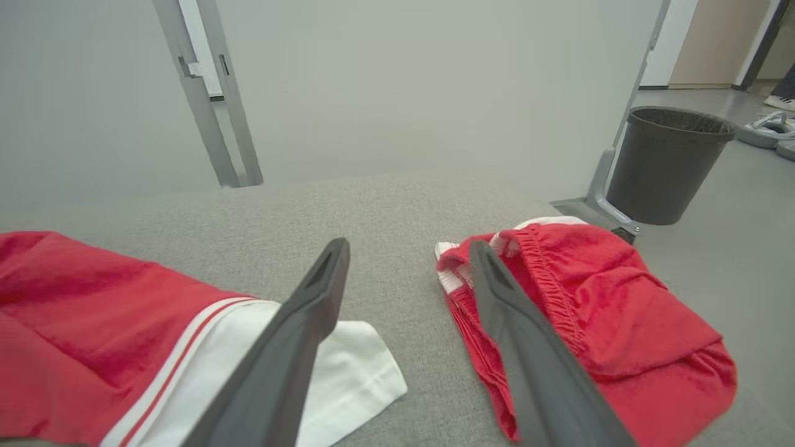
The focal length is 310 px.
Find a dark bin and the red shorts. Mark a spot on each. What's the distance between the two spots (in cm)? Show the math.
Dark bin: at (674, 165), depth ≈ 85.8 cm
Red shorts: at (597, 310), depth ≈ 18.6 cm
Difference across the image ≈ 71.4 cm
Depth difference = 85.8 − 18.6 = 67.2 cm
Total distance = √(difference across the image² + depth difference²) = √(71.4² + 67.2²) = 98.0 cm
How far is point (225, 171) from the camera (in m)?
0.666
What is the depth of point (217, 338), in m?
0.163
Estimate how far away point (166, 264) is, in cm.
25.9
